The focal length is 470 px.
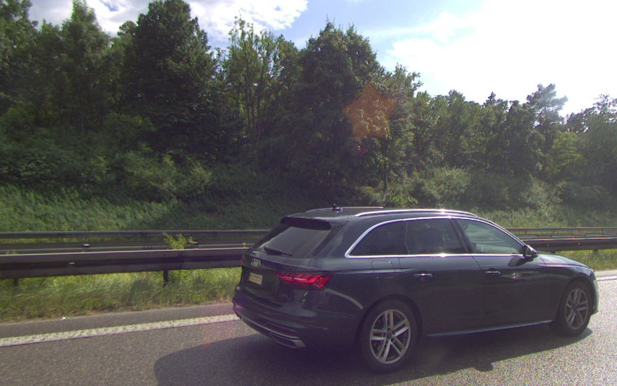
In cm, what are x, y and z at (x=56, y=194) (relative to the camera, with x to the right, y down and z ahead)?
(-1575, 9, 2968)

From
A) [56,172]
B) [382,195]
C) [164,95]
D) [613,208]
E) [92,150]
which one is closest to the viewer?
[56,172]

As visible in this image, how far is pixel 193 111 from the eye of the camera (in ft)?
122

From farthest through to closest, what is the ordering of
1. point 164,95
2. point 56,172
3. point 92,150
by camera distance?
1. point 164,95
2. point 92,150
3. point 56,172

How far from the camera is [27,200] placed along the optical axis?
28.3 meters

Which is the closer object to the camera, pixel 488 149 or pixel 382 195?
pixel 382 195

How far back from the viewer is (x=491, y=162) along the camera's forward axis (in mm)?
64122

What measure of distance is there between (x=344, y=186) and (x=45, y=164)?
23.8 m

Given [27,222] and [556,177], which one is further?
[556,177]

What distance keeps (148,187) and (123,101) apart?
16881 millimetres

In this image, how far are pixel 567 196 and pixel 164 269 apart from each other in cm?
6008

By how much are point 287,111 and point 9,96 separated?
63.7 ft

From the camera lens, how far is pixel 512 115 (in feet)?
178

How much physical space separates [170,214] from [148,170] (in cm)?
319

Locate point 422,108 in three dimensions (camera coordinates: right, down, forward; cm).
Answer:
(1517, -1080, 6262)

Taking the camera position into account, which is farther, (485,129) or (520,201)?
(485,129)

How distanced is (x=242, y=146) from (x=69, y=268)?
36.7 meters

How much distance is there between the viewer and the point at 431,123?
62042 millimetres

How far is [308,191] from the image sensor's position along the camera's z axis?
39.1 m

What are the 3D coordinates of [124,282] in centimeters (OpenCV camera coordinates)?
(-277, 128, 709)

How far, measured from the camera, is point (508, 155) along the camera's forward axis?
179 ft

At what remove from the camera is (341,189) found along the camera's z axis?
4137 cm

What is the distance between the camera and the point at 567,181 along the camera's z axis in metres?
57.3
